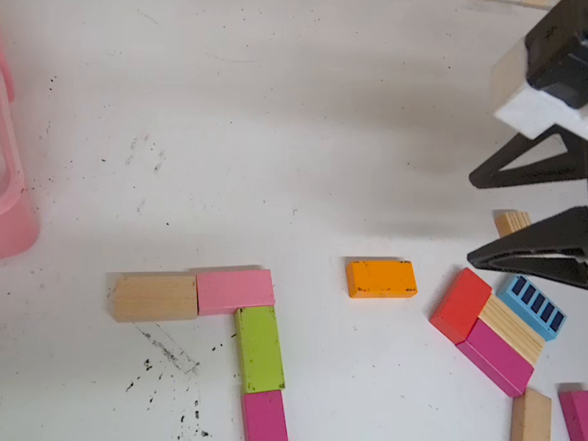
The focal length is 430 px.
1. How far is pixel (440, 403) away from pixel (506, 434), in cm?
Pixel (440, 403) and pixel (506, 434) are 6.0 cm apart.
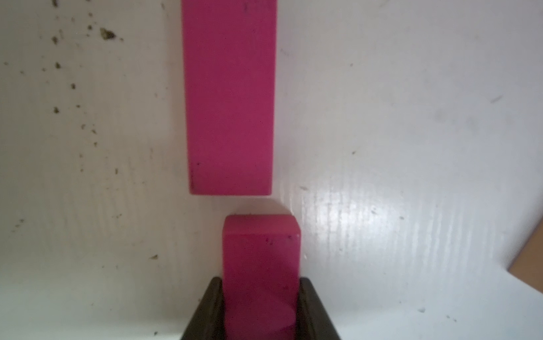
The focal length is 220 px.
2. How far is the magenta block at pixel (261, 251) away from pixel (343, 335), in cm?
The magenta block at pixel (261, 251) and pixel (343, 335) are 6.6 cm apart.
